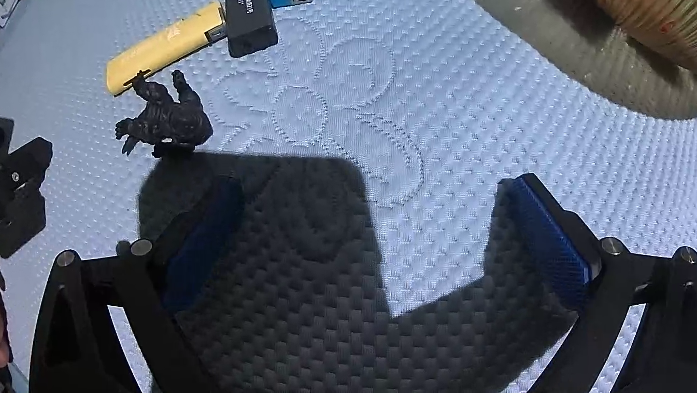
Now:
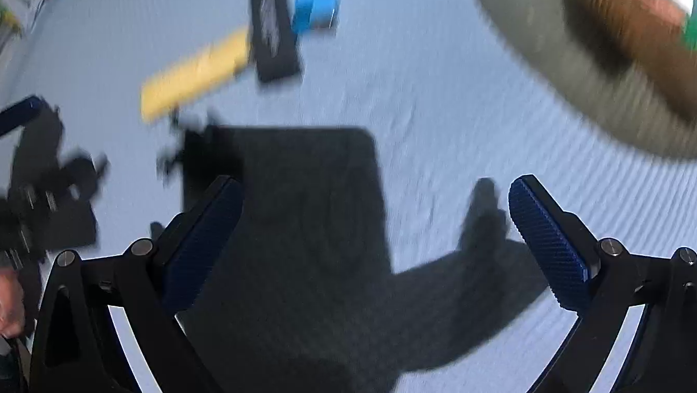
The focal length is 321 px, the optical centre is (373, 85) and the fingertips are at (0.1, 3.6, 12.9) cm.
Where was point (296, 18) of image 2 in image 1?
out of view
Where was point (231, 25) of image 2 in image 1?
[203, 1]
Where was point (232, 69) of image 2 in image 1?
[202, 39]
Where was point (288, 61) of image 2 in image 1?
[262, 29]
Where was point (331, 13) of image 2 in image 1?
out of view
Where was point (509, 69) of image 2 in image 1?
[489, 34]
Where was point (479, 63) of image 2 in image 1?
[458, 28]
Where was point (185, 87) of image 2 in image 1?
[152, 57]
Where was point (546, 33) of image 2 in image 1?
[523, 3]
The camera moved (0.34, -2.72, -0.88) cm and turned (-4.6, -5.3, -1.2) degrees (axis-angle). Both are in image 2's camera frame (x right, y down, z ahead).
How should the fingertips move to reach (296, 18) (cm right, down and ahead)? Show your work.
Same point in image 1: out of view, so can't triangulate
Estimated depth ~ 16.4 cm
Right of the camera = (x - centre x) * depth / focal length = (296 - 373) * 16.4 / 321 = -3.9 cm
Down from the camera = (y - centre y) * depth / focal length = (18 - 85) * 16.4 / 321 = -3.4 cm
Offset = (right, down, depth) - fingertips = (-3.9, -3.4, 16.4) - (0.1, 3.6, 12.9) = (-4.0, -7.0, 3.5) cm
Is that point where the fingertips would close? no
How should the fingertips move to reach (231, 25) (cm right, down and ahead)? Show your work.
Same point in image 1: (203, 1)
Lens distortion: too large to triangulate
Estimated depth ~ 17.9 cm
Right of the camera ~ -8.6 cm
Down from the camera ~ -3.6 cm
Offset = (right, down, depth) - fingertips = (-8.6, -3.6, 17.9) - (0.1, 3.6, 12.9) = (-8.7, -7.2, 5.0) cm
Is that point where the fingertips would close? no
